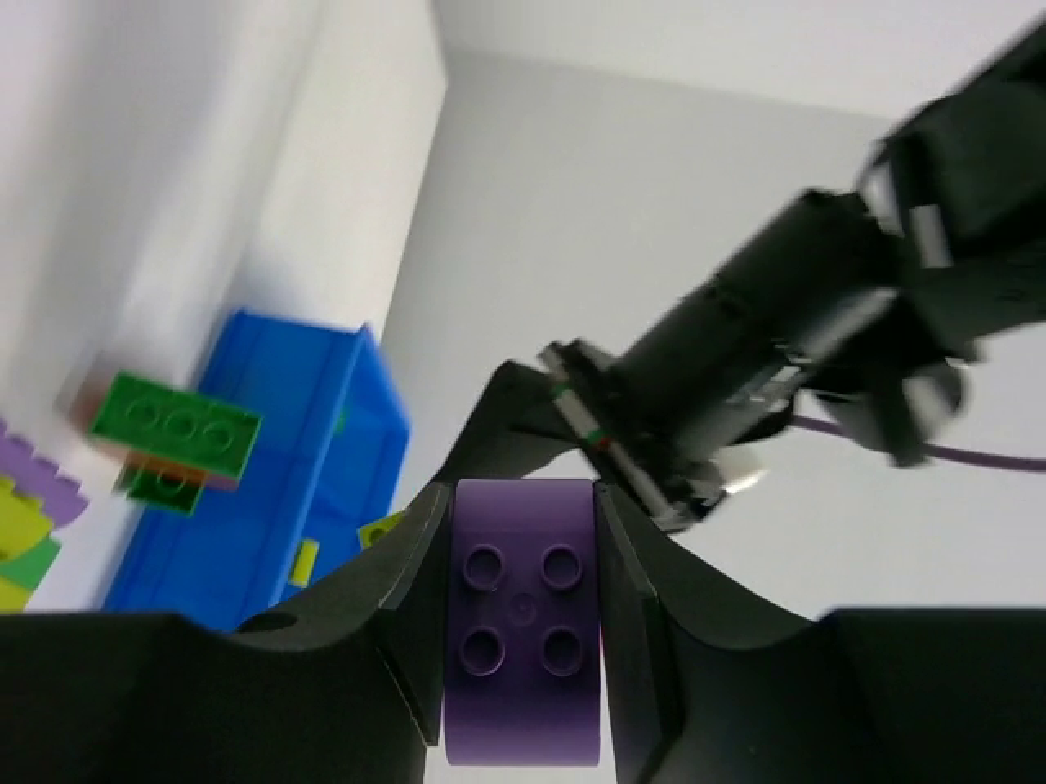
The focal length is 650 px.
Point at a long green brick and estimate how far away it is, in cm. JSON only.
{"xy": [198, 432], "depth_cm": 29.0}
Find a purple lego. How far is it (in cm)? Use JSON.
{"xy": [520, 678], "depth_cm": 11.9}
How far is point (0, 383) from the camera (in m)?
0.243
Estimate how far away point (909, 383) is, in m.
0.252
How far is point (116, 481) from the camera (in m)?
0.320
